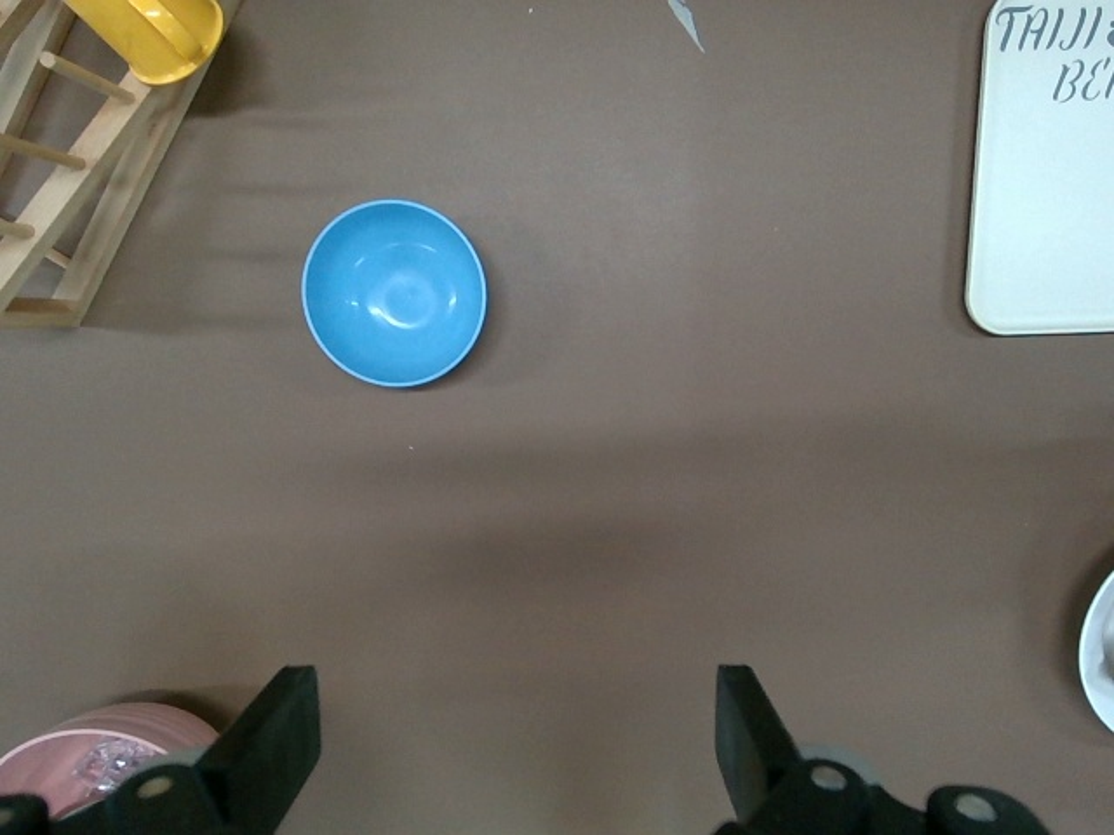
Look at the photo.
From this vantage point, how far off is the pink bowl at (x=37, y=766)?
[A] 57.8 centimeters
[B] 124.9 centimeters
[A] 57.8 centimeters
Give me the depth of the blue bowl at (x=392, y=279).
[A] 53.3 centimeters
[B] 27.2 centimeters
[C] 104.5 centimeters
[A] 53.3 centimeters
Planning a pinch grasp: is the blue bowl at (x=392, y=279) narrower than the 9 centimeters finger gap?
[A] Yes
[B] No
[B] No
